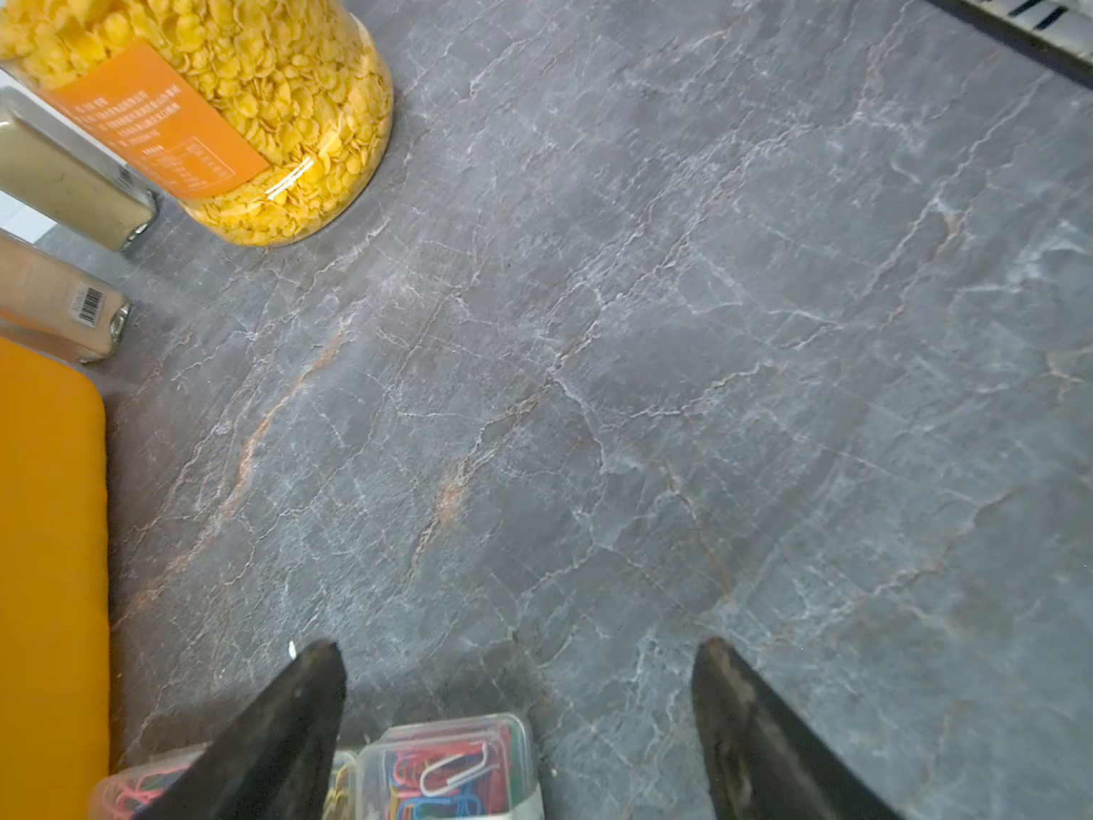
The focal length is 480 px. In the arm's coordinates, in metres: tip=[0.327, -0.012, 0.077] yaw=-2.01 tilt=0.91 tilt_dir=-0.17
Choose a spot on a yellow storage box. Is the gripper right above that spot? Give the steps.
Yellow storage box: pixel (3, 750)
Going straight down, the gripper lands at: (589, 642)
Offset right in the picture ≈ -0.197 m
Offset up in the picture ≈ -0.034 m
Picture right, in the arm's axes = (cos(yaw), sin(yaw)) = (cos(-2.01), sin(-2.01)) = (-0.425, -0.905)
Picture up, in the arm's axes = (-sin(yaw), cos(yaw)) = (0.905, -0.425)
Move = offset right × picture right + offset up × picture up = -0.197 × (-0.425, -0.905) + (-0.034) × (0.905, -0.425) = (0.053, 0.193) m
Target = tip + move = (0.327, -0.012) + (0.053, 0.193) = (0.380, 0.181) m
Distance to move = √(0.053² + 0.193²) = 0.200 m
Lined up (within 0.02 m)? 0.200 ≥ 0.02, so no
